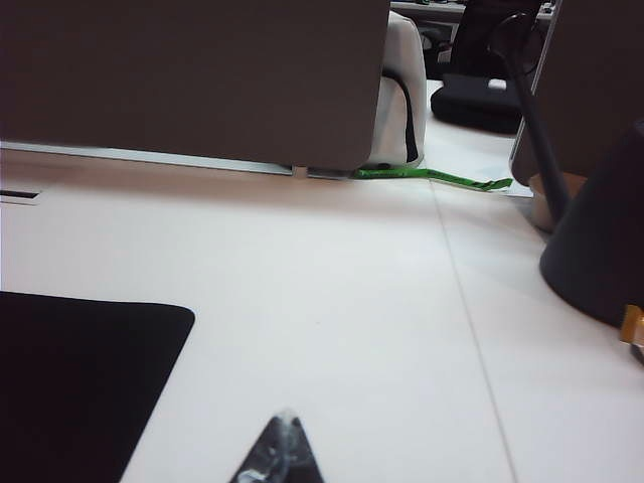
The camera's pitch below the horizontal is 32 degrees.
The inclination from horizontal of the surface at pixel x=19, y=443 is 0 degrees.
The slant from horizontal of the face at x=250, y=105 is 87 degrees.
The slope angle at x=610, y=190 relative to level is 79 degrees.
